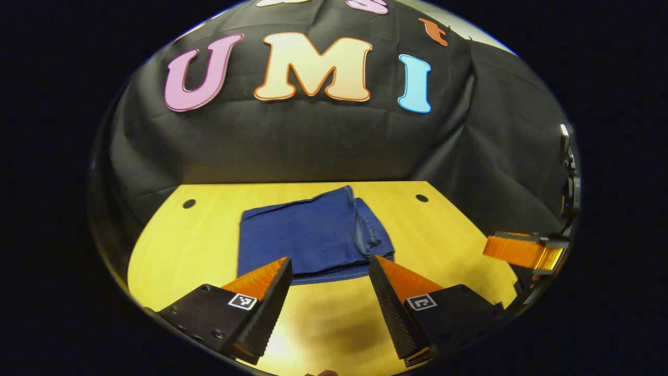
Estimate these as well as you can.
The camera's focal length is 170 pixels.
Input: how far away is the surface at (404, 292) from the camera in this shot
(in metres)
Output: 0.078 metres.
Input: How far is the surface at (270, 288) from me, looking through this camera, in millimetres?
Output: About 85 millimetres from the camera.
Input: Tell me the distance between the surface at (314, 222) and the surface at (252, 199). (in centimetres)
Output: Somewhere around 23.3 centimetres.
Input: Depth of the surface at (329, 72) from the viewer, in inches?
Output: Roughly 14.7 inches.
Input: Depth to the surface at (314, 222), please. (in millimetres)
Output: It's about 421 millimetres away.
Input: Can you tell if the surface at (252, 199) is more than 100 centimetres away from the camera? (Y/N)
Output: N.
